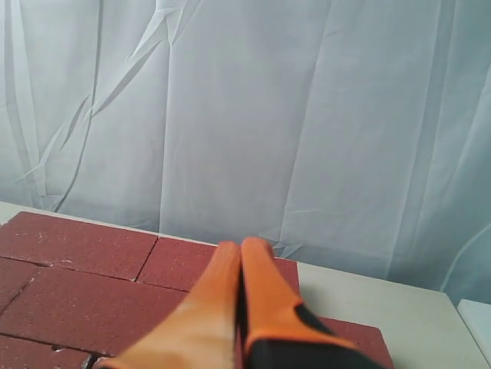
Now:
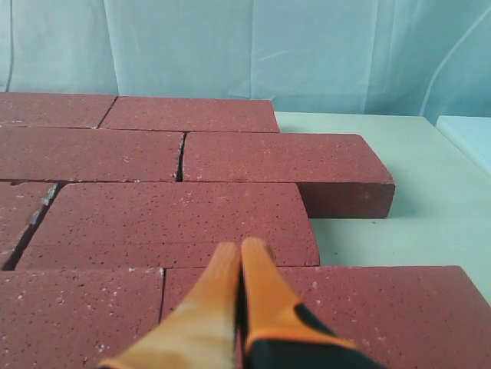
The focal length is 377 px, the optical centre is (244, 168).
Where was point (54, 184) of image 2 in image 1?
[88, 356]
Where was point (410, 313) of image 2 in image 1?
out of view
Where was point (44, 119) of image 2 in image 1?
[91, 261]
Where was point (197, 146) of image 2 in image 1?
hidden
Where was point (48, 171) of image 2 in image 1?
[85, 337]
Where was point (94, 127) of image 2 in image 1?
[133, 280]
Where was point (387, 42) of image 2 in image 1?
[415, 218]
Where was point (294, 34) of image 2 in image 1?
[328, 197]
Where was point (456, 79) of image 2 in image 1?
[481, 261]
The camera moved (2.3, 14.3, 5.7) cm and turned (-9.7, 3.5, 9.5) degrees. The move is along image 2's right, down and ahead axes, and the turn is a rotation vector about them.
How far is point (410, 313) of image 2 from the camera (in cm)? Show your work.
In image 1: out of view, so can't triangulate
Depth: about 26.8 cm
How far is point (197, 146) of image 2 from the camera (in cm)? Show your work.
In image 1: hidden, so can't triangulate
Depth: about 46.0 cm
